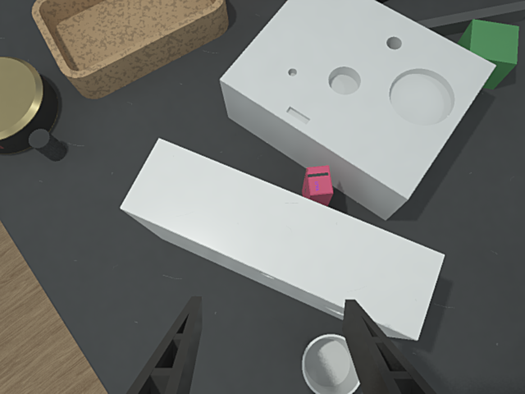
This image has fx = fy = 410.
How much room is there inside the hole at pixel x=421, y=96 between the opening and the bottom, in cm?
0.7 centimeters.
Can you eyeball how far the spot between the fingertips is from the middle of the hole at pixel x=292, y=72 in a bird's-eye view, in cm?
18.5 centimeters.
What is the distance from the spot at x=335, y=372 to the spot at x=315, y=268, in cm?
11.8 centimeters.
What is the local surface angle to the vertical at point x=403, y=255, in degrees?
90°.
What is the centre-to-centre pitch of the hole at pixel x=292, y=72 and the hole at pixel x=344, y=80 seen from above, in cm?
4.1 centimeters.
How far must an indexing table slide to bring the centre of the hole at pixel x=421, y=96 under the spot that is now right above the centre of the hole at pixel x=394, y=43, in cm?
5.1 centimeters.
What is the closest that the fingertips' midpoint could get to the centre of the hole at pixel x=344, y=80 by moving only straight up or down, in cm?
18.5 centimeters.
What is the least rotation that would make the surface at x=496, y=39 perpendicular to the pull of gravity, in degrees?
0°.
